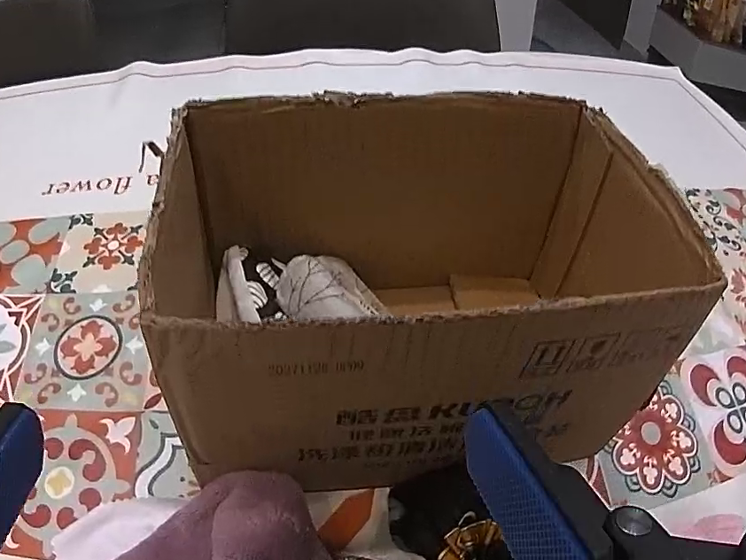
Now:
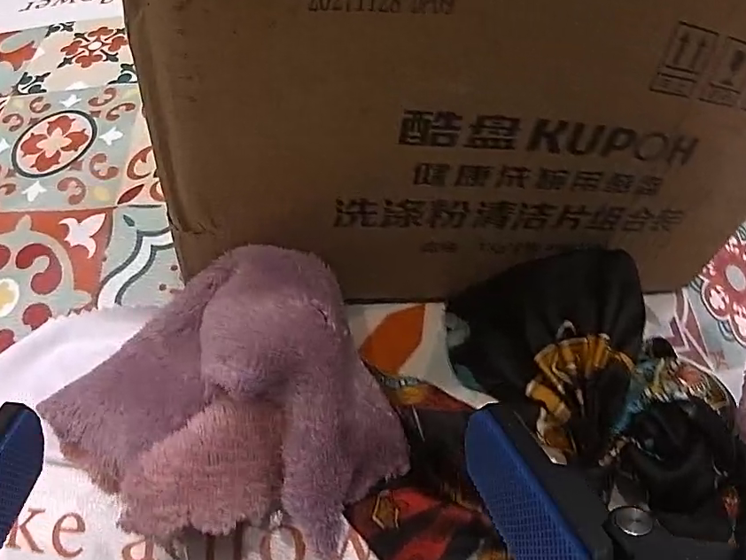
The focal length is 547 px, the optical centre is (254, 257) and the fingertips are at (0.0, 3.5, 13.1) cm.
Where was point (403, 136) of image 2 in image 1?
[339, 421]
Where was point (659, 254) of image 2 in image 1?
[558, 445]
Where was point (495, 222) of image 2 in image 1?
[414, 451]
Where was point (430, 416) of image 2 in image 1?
out of view
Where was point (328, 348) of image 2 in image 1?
[293, 545]
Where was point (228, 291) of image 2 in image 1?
[228, 504]
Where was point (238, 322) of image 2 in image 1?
[235, 532]
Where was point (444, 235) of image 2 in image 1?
[378, 459]
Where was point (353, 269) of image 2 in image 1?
[316, 477]
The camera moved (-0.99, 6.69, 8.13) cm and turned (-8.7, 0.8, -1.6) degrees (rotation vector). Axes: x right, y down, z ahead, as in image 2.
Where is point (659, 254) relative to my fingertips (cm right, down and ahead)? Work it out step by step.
Match in image 1: (558, 445)
Lens distortion: too large to triangulate
Depth ~ 17.9 cm
Right of the camera ~ 16.6 cm
Down from the camera ~ -0.1 cm
From the fingertips = (right, down, depth) - fingertips = (16.6, -0.1, 17.9) - (0.0, 3.5, 13.1) = (16.6, -3.6, 4.8) cm
Is that point where the fingertips would close? no
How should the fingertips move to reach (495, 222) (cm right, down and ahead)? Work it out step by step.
Match in image 1: (414, 451)
Lens distortion: too large to triangulate
Depth ~ 16.7 cm
Right of the camera ~ 7.9 cm
Down from the camera ~ -1.1 cm
From the fingertips = (right, down, depth) - fingertips = (7.9, -1.1, 16.7) - (0.0, 3.5, 13.1) = (7.9, -4.6, 3.6) cm
Is that point where the fingertips would close? no
